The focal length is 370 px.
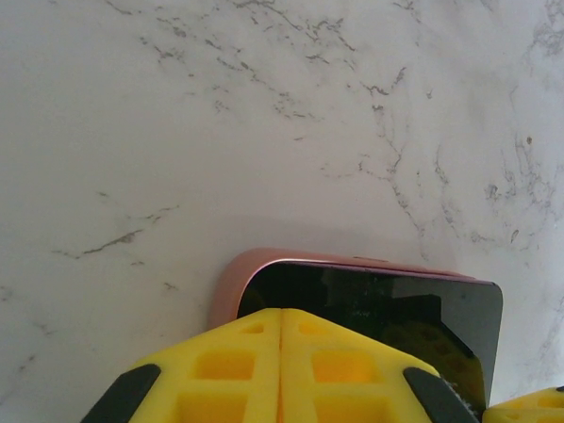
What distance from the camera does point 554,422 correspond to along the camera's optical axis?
0.489 feet

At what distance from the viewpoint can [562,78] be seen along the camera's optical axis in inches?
11.65

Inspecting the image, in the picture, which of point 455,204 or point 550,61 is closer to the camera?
point 455,204

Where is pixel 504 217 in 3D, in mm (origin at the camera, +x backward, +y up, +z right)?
(-223, -3, 134)

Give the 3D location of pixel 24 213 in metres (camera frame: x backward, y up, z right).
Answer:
(-0.070, 0.000, -0.049)

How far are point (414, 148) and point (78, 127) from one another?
0.421 feet

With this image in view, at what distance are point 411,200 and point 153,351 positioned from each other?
117mm

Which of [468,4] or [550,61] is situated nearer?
[468,4]

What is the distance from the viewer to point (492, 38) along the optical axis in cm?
20.7

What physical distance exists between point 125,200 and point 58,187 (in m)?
0.014

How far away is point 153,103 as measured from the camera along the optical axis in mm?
85

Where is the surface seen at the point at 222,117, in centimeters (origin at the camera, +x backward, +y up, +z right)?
(-9.7, 2.5, -1.6)

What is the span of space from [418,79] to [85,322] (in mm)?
152

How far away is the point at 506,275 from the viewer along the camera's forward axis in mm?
229

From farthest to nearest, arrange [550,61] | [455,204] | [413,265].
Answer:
1. [550,61]
2. [455,204]
3. [413,265]

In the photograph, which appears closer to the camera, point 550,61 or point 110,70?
point 110,70

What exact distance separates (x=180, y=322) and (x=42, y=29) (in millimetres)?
69

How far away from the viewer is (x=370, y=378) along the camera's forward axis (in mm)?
66

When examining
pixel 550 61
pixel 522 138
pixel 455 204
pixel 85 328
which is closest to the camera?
pixel 85 328

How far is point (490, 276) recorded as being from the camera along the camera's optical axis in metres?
0.213

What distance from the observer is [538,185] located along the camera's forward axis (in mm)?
263

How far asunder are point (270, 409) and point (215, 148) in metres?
0.064

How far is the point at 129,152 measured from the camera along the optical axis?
0.269 feet
